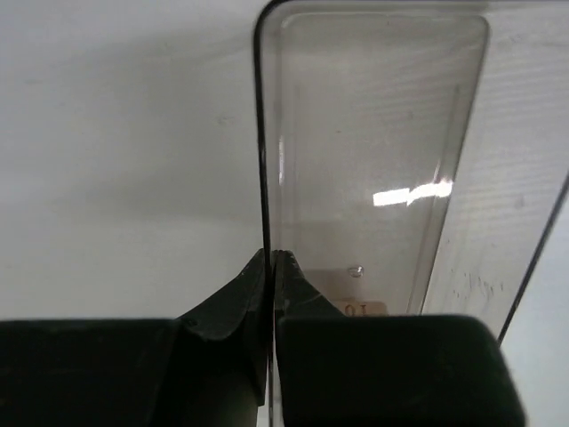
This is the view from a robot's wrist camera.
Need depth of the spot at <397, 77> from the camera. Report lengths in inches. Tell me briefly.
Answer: Relative to the camera, the spot at <397, 77> sits at a depth of 5.1in.
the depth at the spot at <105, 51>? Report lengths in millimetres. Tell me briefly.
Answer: The spot at <105, 51> appears at a camera distance of 130mm.
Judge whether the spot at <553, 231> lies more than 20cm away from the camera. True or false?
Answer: false
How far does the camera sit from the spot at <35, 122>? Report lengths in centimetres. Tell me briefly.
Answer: Along the camera's viewing axis, the spot at <35, 122> is 14.5cm out.
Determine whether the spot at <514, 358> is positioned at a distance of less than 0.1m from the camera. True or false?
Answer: false
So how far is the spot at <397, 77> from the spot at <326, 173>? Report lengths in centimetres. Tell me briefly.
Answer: The real-world distance between the spot at <397, 77> and the spot at <326, 173> is approximately 4.6cm.
